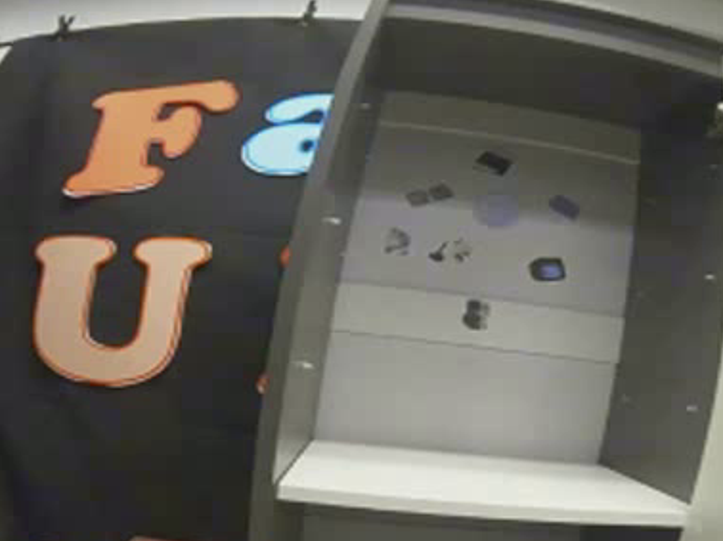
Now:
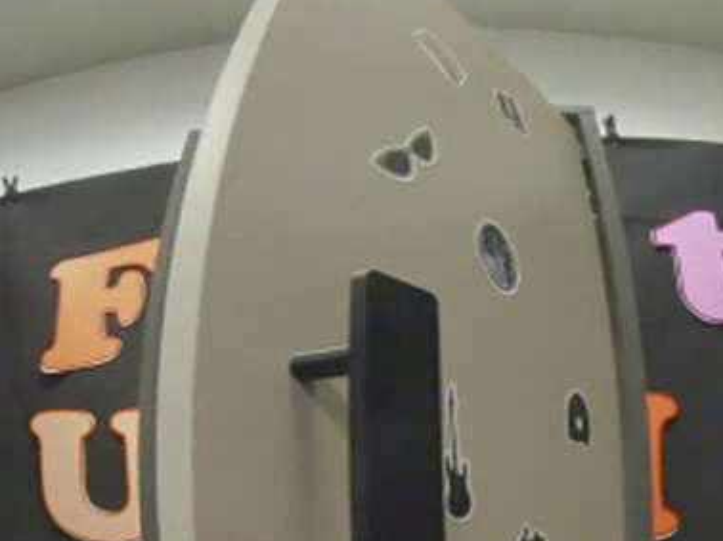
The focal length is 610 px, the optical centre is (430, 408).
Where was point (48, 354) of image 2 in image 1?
[75, 178]
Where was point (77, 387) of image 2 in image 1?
[101, 212]
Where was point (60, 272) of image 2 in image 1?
[105, 102]
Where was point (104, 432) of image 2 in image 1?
[124, 260]
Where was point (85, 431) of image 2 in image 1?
[101, 258]
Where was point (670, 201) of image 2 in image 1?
out of view
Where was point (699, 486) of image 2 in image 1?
hidden
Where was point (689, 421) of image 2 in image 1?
hidden
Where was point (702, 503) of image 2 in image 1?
hidden
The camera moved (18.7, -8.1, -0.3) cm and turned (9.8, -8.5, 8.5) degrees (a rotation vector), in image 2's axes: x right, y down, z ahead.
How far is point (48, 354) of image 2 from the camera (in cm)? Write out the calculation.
In image 1: (75, 178)
Lens distortion: too large to triangulate
Depth by eye ≈ 96.0 cm
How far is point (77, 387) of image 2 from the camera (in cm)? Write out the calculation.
In image 1: (101, 212)
Lens distortion: too large to triangulate
Depth by eye ≈ 99.9 cm
